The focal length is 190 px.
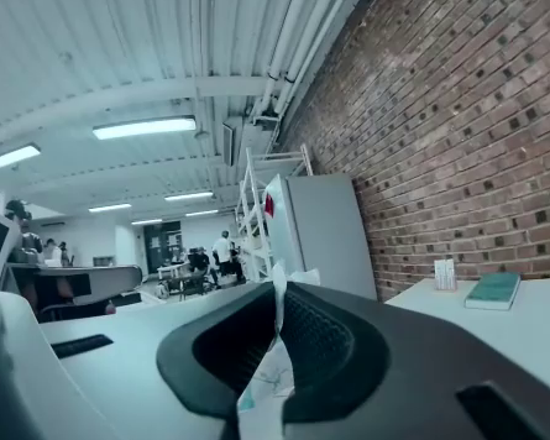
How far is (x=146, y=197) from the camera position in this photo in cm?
421.0

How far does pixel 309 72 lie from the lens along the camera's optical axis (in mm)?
1438

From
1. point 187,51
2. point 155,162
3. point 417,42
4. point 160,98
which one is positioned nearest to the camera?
point 417,42

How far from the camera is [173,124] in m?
1.706

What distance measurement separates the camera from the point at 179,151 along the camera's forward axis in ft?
9.771

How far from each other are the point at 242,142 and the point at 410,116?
7.485 ft

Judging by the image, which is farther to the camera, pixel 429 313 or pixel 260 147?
pixel 260 147

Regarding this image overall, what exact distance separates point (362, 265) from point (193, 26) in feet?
7.385

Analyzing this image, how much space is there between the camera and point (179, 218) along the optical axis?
5012 mm

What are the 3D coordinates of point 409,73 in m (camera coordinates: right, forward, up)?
(0.700, 0.646, 0.728)

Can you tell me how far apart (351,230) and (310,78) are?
1490 mm

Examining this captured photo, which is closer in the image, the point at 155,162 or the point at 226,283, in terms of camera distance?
the point at 155,162

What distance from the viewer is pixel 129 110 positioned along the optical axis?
1.756m

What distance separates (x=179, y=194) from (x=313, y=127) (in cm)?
375.4

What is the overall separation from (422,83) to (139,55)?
223.1 cm

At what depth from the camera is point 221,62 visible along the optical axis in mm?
1447

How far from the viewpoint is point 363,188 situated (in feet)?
4.012

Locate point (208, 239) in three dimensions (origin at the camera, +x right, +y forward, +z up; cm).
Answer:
(-189.7, 525.2, -57.3)

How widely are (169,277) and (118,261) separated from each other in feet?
6.151

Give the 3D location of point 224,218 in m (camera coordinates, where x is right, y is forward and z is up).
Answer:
(-1.442, 5.272, 0.034)

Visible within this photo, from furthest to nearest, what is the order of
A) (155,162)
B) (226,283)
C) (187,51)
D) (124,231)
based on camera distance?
(124,231) → (226,283) → (155,162) → (187,51)

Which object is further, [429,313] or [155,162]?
[155,162]

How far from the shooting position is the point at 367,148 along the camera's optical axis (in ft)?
3.601
